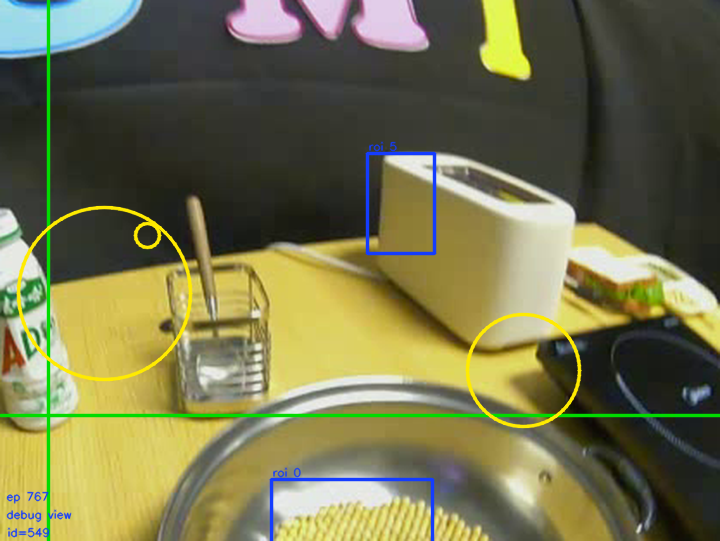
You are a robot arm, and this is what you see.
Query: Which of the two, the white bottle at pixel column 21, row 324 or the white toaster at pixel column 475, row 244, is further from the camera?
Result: the white toaster
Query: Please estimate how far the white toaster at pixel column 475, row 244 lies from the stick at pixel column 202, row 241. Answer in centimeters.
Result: approx 26.3 centimeters
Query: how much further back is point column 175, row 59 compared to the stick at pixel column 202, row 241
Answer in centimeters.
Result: Something like 22.0 centimeters.
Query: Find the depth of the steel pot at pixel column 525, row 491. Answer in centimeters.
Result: About 34.2 centimeters from the camera.
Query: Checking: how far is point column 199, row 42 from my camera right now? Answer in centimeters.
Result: 69.7 centimeters from the camera.
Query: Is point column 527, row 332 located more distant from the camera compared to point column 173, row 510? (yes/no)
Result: Yes.
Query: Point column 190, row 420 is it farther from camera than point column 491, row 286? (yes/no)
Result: No.
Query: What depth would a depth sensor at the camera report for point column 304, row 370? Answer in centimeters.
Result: Approximately 51.2 centimeters.
